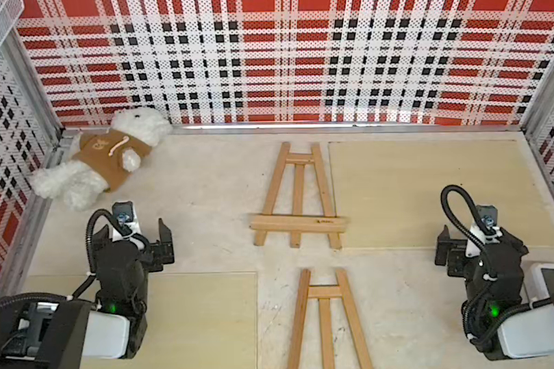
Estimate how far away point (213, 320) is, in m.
0.926
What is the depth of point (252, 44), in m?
1.111
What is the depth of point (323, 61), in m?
1.148
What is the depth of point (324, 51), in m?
1.134
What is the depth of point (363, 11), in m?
1.045
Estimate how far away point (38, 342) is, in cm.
52.9
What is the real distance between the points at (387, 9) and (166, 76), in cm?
51.9
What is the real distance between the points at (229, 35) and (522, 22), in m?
0.624
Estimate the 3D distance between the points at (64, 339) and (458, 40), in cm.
98.1
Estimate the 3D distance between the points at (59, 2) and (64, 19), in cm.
3.9
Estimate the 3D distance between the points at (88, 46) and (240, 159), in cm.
41.5
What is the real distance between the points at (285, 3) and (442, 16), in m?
0.331
